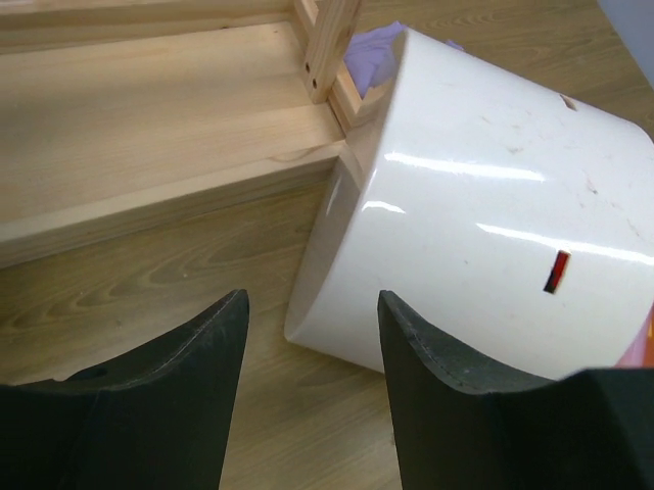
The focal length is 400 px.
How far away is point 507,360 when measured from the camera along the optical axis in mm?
220

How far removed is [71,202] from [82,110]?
0.336 ft

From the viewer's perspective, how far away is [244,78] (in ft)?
1.54

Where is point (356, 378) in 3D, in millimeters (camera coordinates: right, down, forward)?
(26, 129, 400)

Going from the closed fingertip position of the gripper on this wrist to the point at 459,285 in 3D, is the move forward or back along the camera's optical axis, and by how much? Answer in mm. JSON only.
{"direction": "forward", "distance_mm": 50}

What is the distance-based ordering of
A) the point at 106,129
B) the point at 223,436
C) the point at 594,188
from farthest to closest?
1. the point at 106,129
2. the point at 594,188
3. the point at 223,436

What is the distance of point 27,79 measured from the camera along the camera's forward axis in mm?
401

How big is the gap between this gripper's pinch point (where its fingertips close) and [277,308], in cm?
25.9

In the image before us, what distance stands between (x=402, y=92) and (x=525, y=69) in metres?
0.53

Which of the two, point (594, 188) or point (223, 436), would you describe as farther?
point (594, 188)

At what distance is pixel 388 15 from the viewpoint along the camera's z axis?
572 mm

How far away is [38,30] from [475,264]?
0.47 m

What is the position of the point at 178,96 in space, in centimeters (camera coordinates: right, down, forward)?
(-16.7, -17.0, 43.9)

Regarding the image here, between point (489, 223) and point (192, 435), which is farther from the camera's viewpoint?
point (489, 223)

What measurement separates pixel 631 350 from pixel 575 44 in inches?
24.56

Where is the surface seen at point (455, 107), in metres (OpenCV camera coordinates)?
(0.065, -0.073, 0.205)

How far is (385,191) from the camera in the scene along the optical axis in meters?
0.19

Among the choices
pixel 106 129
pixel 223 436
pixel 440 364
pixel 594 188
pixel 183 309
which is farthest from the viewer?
pixel 106 129

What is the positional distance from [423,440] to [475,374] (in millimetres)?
21

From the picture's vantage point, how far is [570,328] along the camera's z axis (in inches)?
8.18

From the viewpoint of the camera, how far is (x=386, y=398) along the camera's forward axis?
1.317 ft

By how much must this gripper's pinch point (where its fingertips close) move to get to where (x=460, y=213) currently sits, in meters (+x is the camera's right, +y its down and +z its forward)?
(0.070, -0.036, 0.045)

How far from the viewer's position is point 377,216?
190 millimetres

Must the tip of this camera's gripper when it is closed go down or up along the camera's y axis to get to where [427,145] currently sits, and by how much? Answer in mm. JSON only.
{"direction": "up", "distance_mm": 70}

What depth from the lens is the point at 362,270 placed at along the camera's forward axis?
0.646 feet
